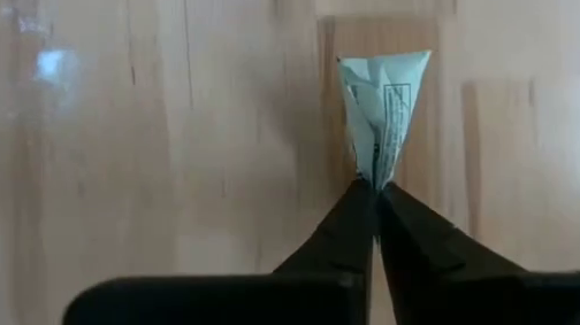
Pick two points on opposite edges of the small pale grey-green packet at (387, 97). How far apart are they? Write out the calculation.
Physical size ≈ 3.4 cm
Edge pixels: (384, 55), (394, 175)
Size in pixels = sqrt((394 - 384)^2 + (175 - 55)^2) = 120 px
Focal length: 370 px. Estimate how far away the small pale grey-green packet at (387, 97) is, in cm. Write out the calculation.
Distance = focal length * physical size / size in pixels = 370 * 3.4 / 120 = 10.5 cm
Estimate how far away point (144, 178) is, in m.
0.103
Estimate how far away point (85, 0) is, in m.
0.100
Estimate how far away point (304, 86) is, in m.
0.108
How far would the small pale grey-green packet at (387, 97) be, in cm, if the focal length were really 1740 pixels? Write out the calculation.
Distance = focal length * physical size / size in pixels = 1740 * 3.4 / 120 = 49.3 cm
